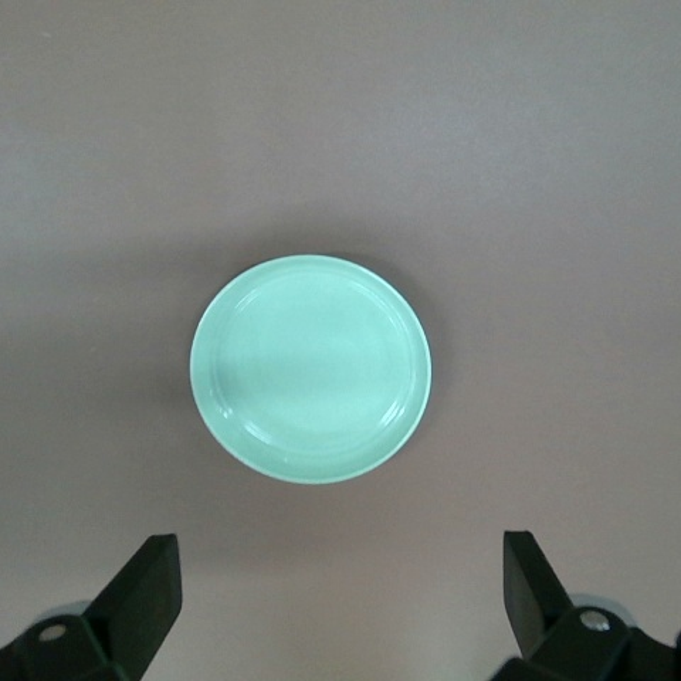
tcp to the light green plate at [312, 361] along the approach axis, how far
about 0.307 meters

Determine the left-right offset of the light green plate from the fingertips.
left 0.041 meters

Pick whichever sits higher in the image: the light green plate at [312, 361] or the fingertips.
the light green plate at [312, 361]

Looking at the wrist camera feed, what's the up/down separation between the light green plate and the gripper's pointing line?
up 0.009 meters

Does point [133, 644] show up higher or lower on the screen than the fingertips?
lower

